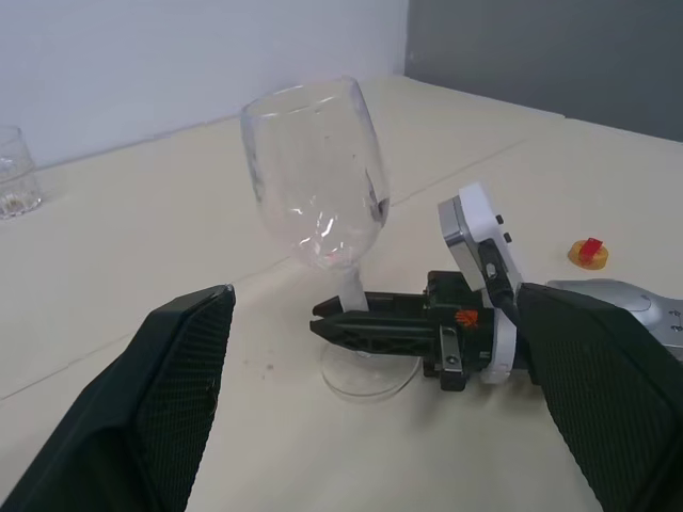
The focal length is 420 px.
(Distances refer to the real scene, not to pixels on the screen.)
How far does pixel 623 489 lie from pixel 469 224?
0.139m

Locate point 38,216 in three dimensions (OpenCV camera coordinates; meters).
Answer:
(-0.345, -0.046, 0.473)

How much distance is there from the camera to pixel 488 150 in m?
0.582

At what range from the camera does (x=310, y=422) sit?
25.0 cm

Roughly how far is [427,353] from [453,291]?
0.038 metres

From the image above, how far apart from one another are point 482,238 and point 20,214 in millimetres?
519

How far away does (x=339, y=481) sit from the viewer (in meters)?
0.223

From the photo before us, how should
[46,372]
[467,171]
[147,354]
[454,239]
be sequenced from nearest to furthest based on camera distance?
[147,354] < [454,239] < [46,372] < [467,171]

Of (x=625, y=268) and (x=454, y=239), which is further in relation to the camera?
(x=625, y=268)

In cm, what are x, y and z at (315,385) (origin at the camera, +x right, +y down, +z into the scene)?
(-1.7, 8.4, 27.2)

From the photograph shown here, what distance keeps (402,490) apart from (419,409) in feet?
0.161

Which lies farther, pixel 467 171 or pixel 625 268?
pixel 467 171

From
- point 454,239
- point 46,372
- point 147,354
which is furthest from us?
point 46,372

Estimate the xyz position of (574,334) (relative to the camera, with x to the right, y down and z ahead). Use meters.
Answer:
(0.044, 0.015, 0.078)

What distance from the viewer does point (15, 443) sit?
0.247 meters

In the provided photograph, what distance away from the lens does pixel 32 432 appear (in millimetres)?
253

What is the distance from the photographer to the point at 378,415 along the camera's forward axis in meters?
0.252

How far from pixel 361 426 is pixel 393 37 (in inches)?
36.67

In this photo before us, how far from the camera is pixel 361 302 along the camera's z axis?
256mm

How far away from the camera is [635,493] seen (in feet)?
0.209

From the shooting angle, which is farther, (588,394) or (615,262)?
(615,262)

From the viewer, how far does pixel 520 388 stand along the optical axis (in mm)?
259

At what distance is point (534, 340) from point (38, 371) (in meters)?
0.329
